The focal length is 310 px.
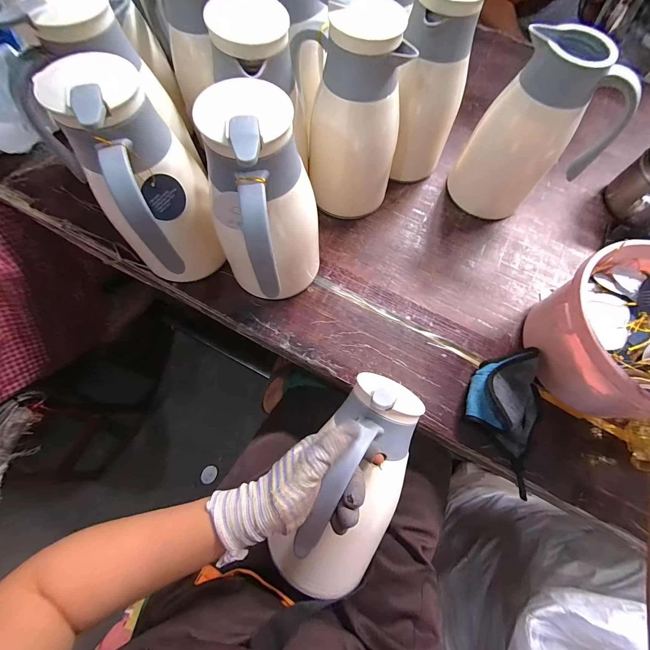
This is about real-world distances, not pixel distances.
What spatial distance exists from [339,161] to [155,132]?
24.2cm

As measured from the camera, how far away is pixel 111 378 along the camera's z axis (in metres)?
0.91

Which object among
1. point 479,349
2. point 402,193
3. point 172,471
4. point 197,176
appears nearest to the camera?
point 197,176

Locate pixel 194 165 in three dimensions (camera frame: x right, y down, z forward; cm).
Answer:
(-15.9, -19.4, 37.7)

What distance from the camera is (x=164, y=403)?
40.00 inches

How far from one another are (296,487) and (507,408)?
287mm

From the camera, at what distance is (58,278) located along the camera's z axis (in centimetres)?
64.4

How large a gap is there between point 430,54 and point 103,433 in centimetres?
117.1

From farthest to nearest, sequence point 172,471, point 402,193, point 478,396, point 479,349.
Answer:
1. point 172,471
2. point 402,193
3. point 479,349
4. point 478,396

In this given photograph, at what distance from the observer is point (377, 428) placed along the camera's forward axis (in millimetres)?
331

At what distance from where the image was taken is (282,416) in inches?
22.48

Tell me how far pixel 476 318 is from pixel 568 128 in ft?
0.94

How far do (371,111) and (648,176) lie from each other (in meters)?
0.50

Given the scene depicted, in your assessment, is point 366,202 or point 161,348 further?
point 161,348

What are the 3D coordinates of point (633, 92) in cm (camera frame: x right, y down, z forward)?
(38.3, -28.9, 38.5)

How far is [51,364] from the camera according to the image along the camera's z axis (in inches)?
28.07

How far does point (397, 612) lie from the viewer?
40.5 centimetres

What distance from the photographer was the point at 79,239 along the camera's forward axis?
51.1 centimetres

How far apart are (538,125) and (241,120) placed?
0.42 metres

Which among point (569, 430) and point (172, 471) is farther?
point (172, 471)

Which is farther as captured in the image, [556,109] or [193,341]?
[193,341]

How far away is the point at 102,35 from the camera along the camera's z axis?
0.35 meters

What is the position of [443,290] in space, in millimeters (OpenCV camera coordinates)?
(193, -56, 507)
